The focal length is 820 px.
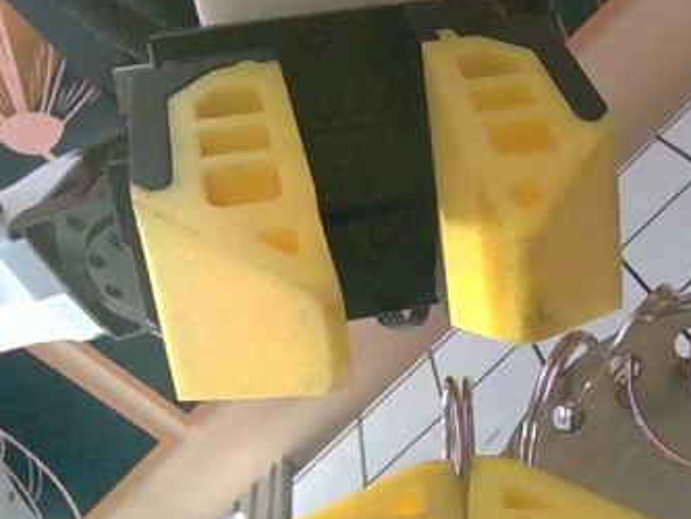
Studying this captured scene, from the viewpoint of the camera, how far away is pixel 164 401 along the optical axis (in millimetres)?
892

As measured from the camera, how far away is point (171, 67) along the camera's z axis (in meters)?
0.16

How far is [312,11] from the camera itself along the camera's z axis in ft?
0.56

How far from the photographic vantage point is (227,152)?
0.13m

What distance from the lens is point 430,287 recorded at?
18.7cm

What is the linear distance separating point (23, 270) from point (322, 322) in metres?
0.23

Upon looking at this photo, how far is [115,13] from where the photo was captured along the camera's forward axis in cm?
23.1

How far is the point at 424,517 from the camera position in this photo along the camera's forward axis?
7.7 centimetres

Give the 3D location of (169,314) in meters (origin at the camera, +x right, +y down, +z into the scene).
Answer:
(-0.025, 0.008, 0.124)

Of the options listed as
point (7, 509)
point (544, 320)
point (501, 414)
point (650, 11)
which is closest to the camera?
point (544, 320)

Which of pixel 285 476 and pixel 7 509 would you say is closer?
pixel 7 509

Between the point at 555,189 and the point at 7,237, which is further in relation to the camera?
the point at 7,237

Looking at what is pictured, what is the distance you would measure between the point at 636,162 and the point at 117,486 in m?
0.64

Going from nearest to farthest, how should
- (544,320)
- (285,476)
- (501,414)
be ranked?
(544,320)
(501,414)
(285,476)

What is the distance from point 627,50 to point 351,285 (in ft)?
2.21

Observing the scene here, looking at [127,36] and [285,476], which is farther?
[285,476]

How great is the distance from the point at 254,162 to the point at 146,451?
84.1 cm

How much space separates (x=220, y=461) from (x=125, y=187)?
786mm

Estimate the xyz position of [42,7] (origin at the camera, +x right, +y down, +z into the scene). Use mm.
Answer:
(-86, -73, 241)

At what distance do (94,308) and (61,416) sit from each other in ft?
2.11

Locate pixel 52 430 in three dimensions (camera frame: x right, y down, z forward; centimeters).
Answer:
(-29.8, 17.5, 90.1)

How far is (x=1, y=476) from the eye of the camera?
0.51m

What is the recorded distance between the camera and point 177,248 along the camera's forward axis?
11.8 cm
